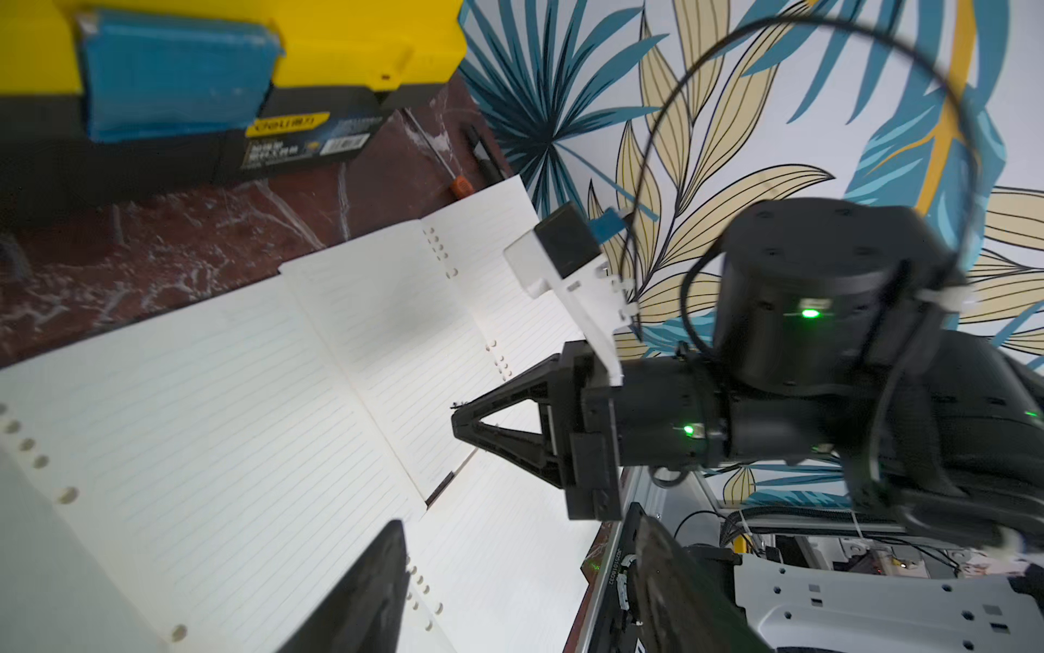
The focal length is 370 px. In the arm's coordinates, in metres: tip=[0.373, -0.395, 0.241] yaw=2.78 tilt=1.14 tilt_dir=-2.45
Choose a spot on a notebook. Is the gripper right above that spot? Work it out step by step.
Notebook: pixel (226, 438)
Going straight down, the gripper lands at: (267, 519)
Gap right in the picture: about -0.033 m
Gap up in the picture: about 0.043 m
Picture right, in the arm's axes = (cos(yaw), sin(yaw)) = (cos(2.78), sin(2.78)) = (-0.935, 0.354)
Picture up, in the arm's axes = (-sin(yaw), cos(yaw)) = (-0.354, -0.935)
Move = gap right * picture right + gap up * picture up = -0.033 * (-0.935, 0.354) + 0.043 * (-0.354, -0.935) = (0.016, -0.052) m
Goal = tip + move = (0.373, -0.395) + (0.016, -0.052) = (0.389, -0.447) m
Length of the move = sqrt(0.016^2 + (-0.052)^2) = 0.054 m
Lined up (within 0.02 m)? 0.054 >= 0.02, so no
